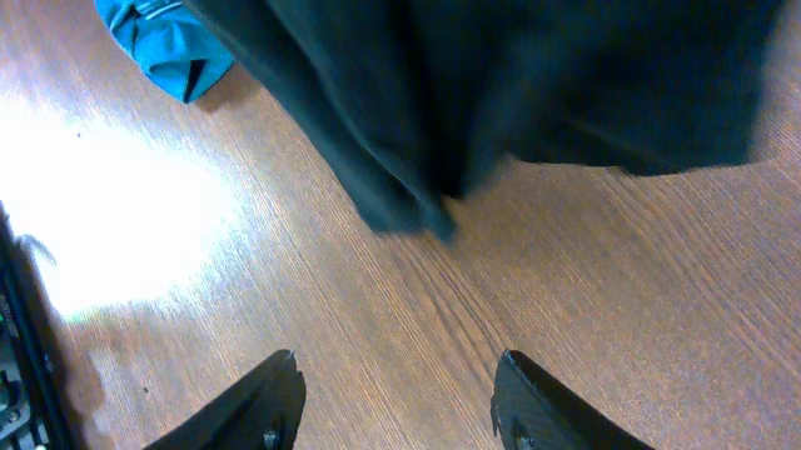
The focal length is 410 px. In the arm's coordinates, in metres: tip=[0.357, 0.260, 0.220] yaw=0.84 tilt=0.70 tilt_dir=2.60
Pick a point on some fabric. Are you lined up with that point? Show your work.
Fabric: at (182, 56)
Where the gripper would land if lowered vertically: (444, 344)
Gap right in the picture ≈ -0.230 m
Gap up in the picture ≈ 0.251 m
Picture right, in the arm's axes = (cos(yaw), sin(yaw)) = (cos(0.84), sin(0.84)) = (0.667, 0.745)
Picture up, in the arm's axes = (-sin(yaw), cos(yaw)) = (-0.745, 0.667)
Move = gap right × picture right + gap up × picture up = -0.230 × (0.667, 0.745) + 0.251 × (-0.745, 0.667) = (-0.340, -0.004) m
New position = tip + move = (0.357, 0.260) + (-0.340, -0.004) = (0.017, 0.256) m
Distance to move = √((-0.340)² + (-0.004)²) = 0.340 m
Lined up (within 0.02 m)? 0.340 ≥ 0.02, so no
